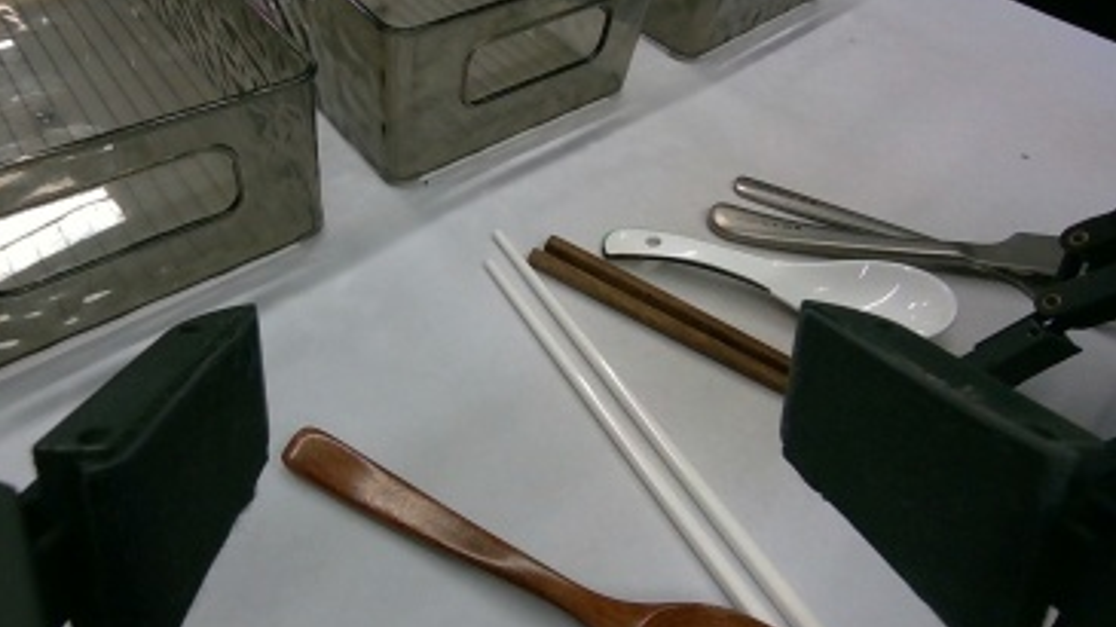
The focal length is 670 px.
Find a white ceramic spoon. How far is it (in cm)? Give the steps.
Location: (894, 292)
Edge pixels: (608, 234), (955, 308)
Size in pixels = √((955 - 608)² + (308 - 234)²) = 355 px
True size ≈ 13.5 cm
Distance from the camera = focal length · true size / size in pixels = 670 · 13.5 / 355 = 25.5 cm
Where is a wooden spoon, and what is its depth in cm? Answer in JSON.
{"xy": [337, 466], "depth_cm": 20.9}
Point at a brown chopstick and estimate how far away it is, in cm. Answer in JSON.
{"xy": [585, 270], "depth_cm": 27.4}
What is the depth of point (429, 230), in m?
0.282
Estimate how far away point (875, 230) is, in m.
0.302
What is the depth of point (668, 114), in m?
0.351
